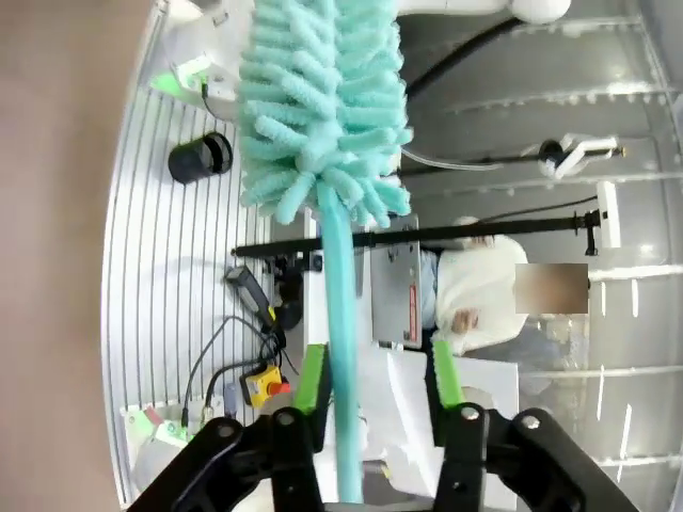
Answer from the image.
Tell me the distance from the viewpoint to the point at (501, 57). Use m.
The range from the camera to the point at (501, 57) is 2.373 meters.
Find the difference in distance from the camera, the point at (574, 72) versus the point at (187, 377). Use m.
Seen from the camera, the point at (574, 72) lies further off than the point at (187, 377) by about 1.417 meters.
Quick one: depth of the point at (163, 111)? Use m.
The distance from the camera to the point at (163, 111) comes out to 0.667 meters.
Estimate the distance that separates the point at (187, 377) and the point at (45, 309). Use m.
As the crow flies, the point at (187, 377) to the point at (45, 309) is 0.369 meters.
Tell me the distance between the camera and the point at (399, 403). Use m.
The distance between the lens and the point at (399, 403) is 0.746 meters.
What is the distance between the camera and the point at (45, 309)? Use m.
Looking through the camera, the point at (45, 309) is about 0.351 meters away.
Depth of the point at (137, 376) from the viewer? Use m.
The point at (137, 376) is at a depth of 0.580 meters.
